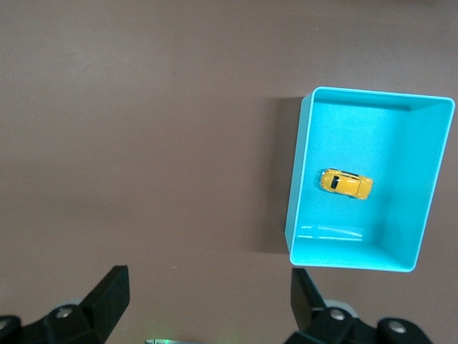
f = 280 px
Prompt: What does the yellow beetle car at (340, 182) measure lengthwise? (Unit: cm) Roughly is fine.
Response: About 10 cm.

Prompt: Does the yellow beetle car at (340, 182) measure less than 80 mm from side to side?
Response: Yep.

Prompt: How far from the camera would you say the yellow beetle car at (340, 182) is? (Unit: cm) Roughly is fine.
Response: About 55 cm.

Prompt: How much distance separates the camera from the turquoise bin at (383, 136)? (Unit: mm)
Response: About 567 mm.

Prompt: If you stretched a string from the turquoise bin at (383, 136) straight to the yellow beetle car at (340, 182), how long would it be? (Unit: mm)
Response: About 136 mm.

